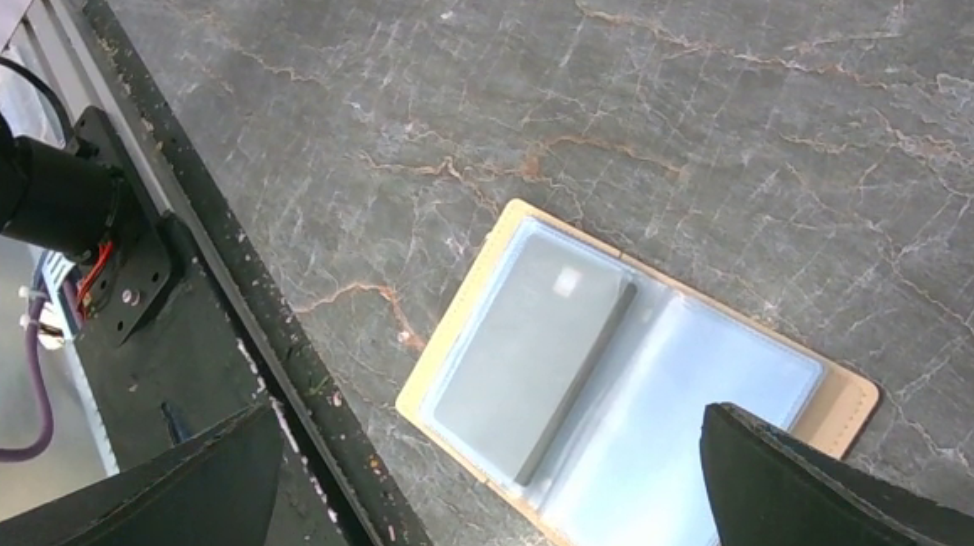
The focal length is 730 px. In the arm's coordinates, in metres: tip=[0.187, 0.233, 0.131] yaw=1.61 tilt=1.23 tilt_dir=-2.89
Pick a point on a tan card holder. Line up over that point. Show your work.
Tan card holder: pixel (833, 417)
Spot straight below the gripper: (671, 466)
Error right in the image ≈ 0.051 m
Error up in the image ≈ 0.013 m
Image right, in the arm's axes = (cos(yaw), sin(yaw)) = (cos(1.61), sin(1.61)) = (-0.039, 0.999)
Image up, in the arm's axes = (-sin(yaw), cos(yaw)) = (-0.999, -0.039)
Move = error right × image right + error up × image up = 0.051 × (-0.039, 0.999) + 0.013 × (-0.999, -0.039) = (-0.015, 0.050) m
Target = tip + move = (0.187, 0.233) + (-0.015, 0.050) = (0.172, 0.283) m
Length of the move = √((-0.015)² + 0.050²) = 0.052 m
Lined up before the move (within 0.02 m)? 0.052 ≥ 0.02, so no
